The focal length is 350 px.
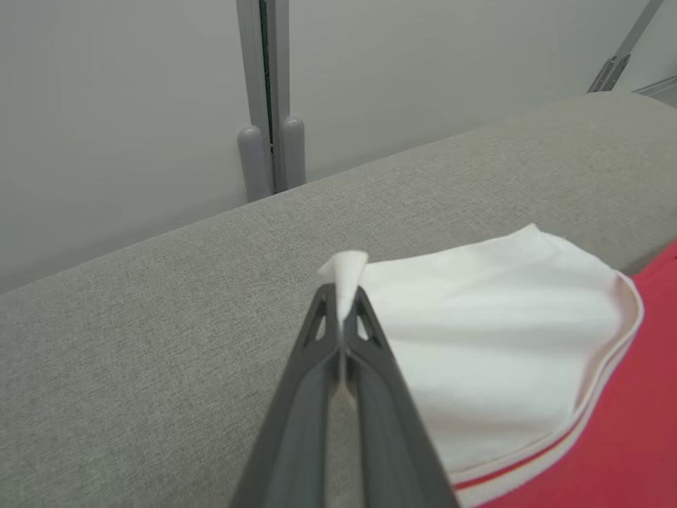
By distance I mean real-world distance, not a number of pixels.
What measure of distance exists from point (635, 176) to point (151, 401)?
464mm

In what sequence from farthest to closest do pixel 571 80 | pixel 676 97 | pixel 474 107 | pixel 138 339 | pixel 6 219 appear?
pixel 676 97 → pixel 571 80 → pixel 474 107 → pixel 6 219 → pixel 138 339

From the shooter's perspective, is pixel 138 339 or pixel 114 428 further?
pixel 138 339

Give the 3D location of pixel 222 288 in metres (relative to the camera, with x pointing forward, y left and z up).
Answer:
(0.220, 0.073, -0.022)

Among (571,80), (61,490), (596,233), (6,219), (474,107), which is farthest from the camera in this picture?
(571,80)

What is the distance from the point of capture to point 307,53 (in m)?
0.50

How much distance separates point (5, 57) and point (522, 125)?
542 mm

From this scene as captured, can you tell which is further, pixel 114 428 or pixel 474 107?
pixel 474 107

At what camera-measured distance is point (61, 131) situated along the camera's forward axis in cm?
40.3

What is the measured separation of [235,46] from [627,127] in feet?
1.66

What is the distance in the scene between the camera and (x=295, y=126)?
572 millimetres

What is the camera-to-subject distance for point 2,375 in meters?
0.18

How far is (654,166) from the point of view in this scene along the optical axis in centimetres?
36.3

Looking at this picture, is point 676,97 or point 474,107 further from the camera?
point 676,97

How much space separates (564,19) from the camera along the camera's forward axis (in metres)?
0.71

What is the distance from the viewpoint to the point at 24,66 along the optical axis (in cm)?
34.6

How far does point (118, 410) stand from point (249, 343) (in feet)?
0.23

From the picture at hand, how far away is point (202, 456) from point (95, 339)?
96mm

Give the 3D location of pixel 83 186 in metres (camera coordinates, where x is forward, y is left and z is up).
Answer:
(0.463, 0.339, 0.089)

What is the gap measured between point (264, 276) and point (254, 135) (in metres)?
0.38

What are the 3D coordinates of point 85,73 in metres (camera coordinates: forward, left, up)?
(0.378, 0.274, 0.197)

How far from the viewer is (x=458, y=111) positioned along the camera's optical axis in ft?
2.49

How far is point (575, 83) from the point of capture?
908 millimetres
